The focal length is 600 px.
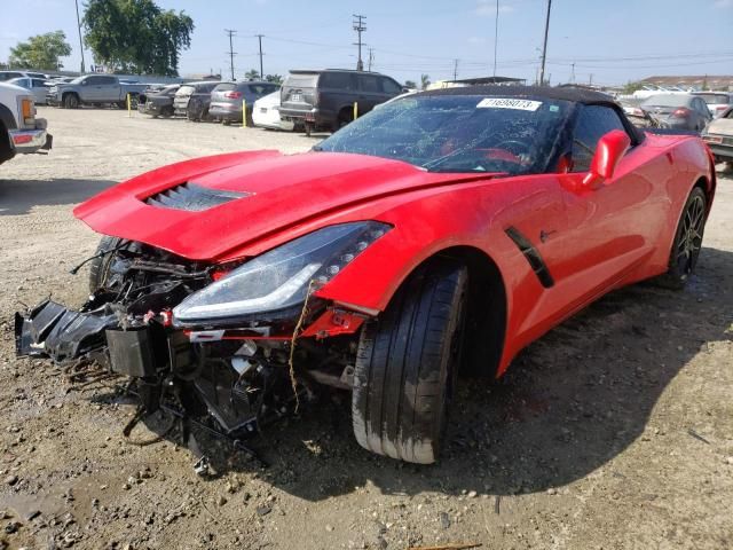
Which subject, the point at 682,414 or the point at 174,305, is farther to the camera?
the point at 682,414

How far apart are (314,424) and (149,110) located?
23.6 metres

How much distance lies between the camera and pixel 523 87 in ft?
11.3

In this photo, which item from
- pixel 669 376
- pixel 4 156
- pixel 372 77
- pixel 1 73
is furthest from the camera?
pixel 1 73

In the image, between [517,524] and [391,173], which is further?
[391,173]

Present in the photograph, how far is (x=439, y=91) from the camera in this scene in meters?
3.57

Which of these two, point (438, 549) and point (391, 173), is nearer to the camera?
point (438, 549)

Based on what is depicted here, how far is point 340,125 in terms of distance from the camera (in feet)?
51.5

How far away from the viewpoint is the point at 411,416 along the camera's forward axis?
2.00 m

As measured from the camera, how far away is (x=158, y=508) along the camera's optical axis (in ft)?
6.70

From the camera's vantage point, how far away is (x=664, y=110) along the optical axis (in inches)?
575

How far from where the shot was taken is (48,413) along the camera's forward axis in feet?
8.46

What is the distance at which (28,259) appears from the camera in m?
4.65

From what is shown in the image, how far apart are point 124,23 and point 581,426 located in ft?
241

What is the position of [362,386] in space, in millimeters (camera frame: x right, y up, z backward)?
(-13, -372, -2000)

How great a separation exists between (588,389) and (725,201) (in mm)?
6659

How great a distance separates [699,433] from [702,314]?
5.36 feet

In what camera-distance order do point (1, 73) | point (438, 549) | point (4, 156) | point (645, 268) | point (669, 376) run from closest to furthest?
point (438, 549)
point (669, 376)
point (645, 268)
point (4, 156)
point (1, 73)

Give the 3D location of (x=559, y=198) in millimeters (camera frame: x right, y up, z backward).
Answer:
(859, 339, -2676)

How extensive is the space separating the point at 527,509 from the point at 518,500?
0.06 meters

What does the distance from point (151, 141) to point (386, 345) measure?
13.5 metres

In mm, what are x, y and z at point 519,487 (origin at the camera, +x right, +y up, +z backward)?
(558, -776, -2195)

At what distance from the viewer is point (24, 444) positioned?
237cm
